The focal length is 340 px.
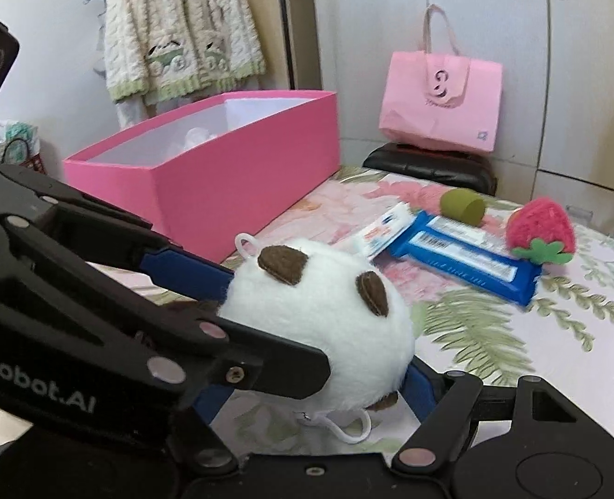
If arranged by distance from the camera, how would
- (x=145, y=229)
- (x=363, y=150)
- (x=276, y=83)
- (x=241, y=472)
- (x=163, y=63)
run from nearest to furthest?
(x=241, y=472)
(x=145, y=229)
(x=163, y=63)
(x=363, y=150)
(x=276, y=83)

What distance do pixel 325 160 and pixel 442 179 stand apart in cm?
49.1

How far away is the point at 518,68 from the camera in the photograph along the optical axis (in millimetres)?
727

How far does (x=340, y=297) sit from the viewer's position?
112 mm

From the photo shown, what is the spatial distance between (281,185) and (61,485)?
1.113 ft

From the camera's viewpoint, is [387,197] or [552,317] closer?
[552,317]

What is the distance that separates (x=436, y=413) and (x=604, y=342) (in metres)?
0.228

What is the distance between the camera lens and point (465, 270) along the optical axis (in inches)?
9.76

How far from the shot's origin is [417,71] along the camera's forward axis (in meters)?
0.812

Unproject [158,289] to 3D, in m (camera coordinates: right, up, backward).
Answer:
(-0.130, -0.033, -0.280)

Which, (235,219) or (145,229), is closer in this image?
(145,229)

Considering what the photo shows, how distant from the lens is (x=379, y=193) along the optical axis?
0.399 meters

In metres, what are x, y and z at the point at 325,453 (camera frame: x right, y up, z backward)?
(0.009, -0.103, -0.154)

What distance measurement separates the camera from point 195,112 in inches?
18.28

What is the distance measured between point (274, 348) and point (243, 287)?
0.029 metres

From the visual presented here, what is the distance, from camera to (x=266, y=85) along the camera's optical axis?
1238 mm

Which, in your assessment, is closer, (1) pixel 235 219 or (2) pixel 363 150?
(1) pixel 235 219

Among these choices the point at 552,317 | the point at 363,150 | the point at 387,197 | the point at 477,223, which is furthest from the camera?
the point at 363,150

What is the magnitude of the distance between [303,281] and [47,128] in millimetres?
1587

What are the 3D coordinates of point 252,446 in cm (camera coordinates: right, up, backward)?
(-3.0, -10.4, -16.0)

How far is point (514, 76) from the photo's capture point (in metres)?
0.745

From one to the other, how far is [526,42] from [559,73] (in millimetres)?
122

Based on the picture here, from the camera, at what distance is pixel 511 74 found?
0.745m
